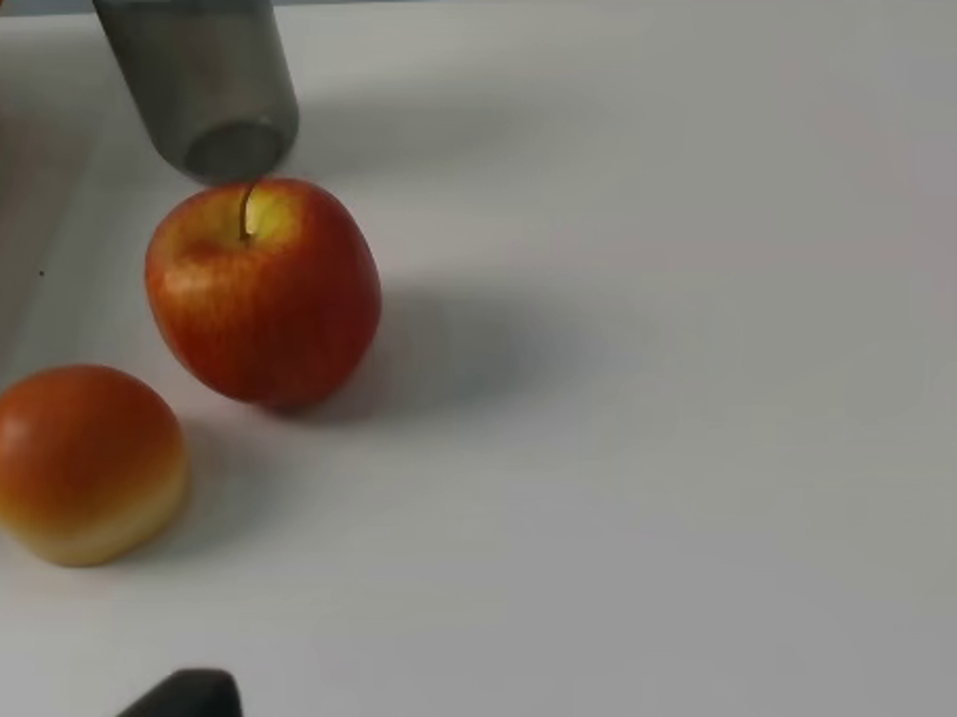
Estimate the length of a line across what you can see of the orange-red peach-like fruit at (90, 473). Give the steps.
Actual size ≈ 6.6 cm
Edge pixels: (7, 390), (154, 537)
Size in the image = √((154 - 7)² + (537 - 390)²) = 208 px
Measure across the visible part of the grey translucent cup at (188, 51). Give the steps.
Actual size ≈ 6.4 cm
Edge pixels: (123, 75), (274, 21)
Size in the image = √((274 - 123)² + (75 - 21)²) = 160 px
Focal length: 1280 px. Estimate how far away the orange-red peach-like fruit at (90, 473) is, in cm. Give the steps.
Depth = focal length · actual size / size in the image = 1280 · 6.6 / 208 = 40.6 cm
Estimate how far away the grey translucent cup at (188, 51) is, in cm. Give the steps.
Depth = focal length · actual size / size in the image = 1280 · 6.4 / 160 = 51.2 cm
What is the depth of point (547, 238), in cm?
53.1
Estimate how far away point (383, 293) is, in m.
0.511
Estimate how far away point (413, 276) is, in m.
0.516
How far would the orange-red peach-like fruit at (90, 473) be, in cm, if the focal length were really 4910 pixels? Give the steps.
Depth = focal length · actual size / size in the image = 4910 · 6.6 / 208 = 155.8 cm
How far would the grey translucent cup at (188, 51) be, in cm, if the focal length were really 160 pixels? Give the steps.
Depth = focal length · actual size / size in the image = 160 · 6.4 / 160 = 6.4 cm
